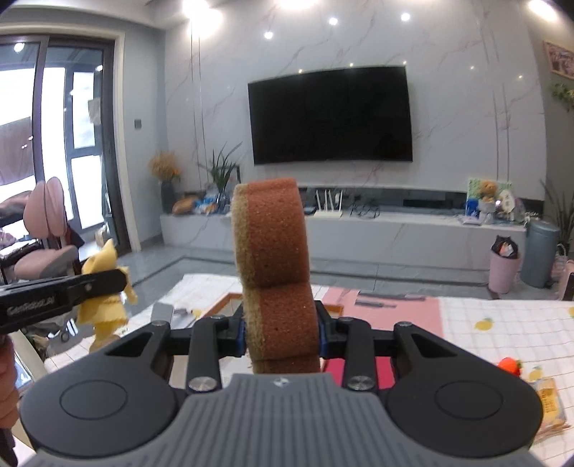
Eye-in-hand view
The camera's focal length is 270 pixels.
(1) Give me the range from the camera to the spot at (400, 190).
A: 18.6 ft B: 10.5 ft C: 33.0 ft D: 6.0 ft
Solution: D
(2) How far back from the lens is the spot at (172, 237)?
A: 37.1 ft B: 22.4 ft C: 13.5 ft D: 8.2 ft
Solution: D
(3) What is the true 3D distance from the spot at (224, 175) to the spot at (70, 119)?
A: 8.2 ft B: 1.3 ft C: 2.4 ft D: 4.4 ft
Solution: A
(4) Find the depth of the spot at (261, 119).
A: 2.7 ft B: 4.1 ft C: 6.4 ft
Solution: C
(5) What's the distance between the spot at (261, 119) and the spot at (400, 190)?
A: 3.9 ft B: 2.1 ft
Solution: A
